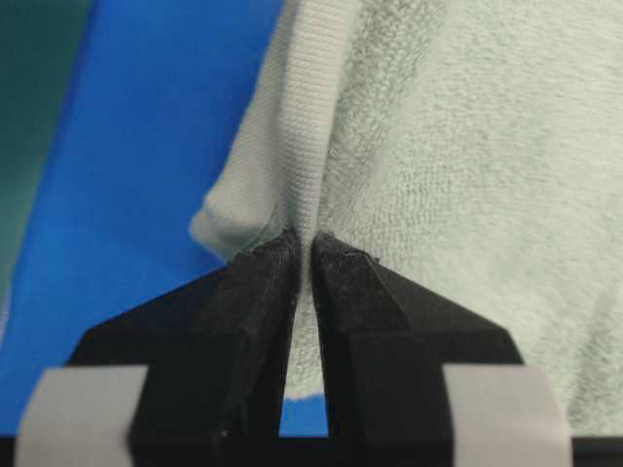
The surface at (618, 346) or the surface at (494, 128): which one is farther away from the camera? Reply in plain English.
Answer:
The surface at (494, 128), by depth.
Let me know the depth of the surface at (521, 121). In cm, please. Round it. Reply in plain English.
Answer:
Its depth is about 21cm.
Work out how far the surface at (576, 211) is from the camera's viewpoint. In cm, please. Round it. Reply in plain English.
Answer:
Maybe 22cm.
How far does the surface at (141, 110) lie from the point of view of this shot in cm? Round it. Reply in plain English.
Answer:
23cm, roughly.
